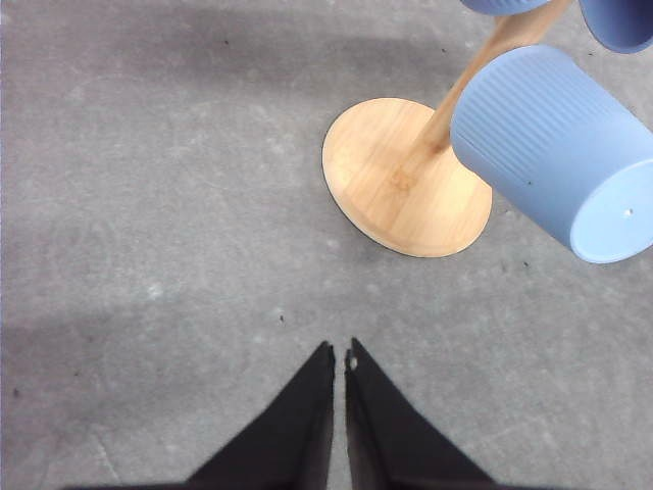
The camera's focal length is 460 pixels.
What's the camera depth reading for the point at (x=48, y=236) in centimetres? Roughly 28.2 centimetres.
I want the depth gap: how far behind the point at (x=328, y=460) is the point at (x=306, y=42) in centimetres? Roughly 31.7 centimetres.
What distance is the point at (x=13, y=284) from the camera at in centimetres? Roughly 26.4 centimetres.
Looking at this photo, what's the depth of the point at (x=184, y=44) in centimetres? Roughly 38.1 centimetres.
